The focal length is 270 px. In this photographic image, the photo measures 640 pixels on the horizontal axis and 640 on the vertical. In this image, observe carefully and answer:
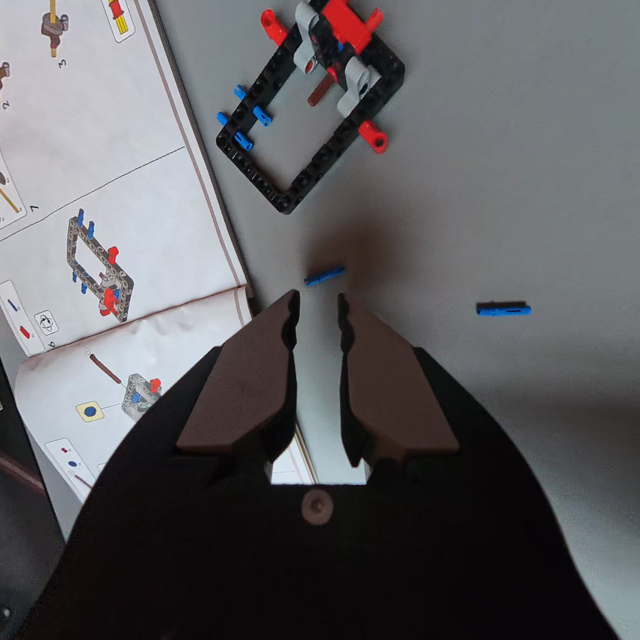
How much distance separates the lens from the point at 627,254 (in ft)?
0.43

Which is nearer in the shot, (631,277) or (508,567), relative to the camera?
(508,567)

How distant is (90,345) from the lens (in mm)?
182

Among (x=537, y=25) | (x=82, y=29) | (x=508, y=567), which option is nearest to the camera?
(x=508, y=567)

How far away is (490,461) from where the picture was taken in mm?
61

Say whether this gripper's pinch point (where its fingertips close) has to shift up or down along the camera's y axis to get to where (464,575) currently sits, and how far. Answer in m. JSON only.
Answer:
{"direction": "down", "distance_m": 0.055}

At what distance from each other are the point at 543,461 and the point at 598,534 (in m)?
0.06

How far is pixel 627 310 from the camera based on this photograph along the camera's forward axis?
0.14 m

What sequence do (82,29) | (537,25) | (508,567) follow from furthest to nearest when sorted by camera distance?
(82,29), (537,25), (508,567)

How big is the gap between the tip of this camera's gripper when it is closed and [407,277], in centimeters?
5.0

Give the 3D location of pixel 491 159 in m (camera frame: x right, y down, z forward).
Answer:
(0.085, -0.080, 0.133)

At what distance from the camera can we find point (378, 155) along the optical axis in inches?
5.58

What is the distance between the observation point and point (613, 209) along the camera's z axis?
0.13m

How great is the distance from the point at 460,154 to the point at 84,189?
0.22 metres

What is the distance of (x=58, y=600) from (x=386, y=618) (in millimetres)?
51

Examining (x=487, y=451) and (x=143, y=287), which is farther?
(x=143, y=287)

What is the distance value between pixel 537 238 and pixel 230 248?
0.17 m

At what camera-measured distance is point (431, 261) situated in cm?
14.7

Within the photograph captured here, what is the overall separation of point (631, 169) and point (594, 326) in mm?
74

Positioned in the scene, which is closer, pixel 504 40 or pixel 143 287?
pixel 504 40

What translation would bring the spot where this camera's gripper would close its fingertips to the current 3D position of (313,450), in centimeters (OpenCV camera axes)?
(-0.4, 10.3, 2.9)

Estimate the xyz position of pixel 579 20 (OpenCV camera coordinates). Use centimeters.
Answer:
(11.4, -13.1, 11.8)

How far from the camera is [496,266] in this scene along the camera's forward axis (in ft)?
0.47

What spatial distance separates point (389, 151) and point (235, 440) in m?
0.15

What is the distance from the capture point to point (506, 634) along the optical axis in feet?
0.12

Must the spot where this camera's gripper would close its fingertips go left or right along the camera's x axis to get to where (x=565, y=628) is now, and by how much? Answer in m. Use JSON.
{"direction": "right", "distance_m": 0.035}

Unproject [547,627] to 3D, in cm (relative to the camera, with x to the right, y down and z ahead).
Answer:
(3.2, 4.3, 3.8)
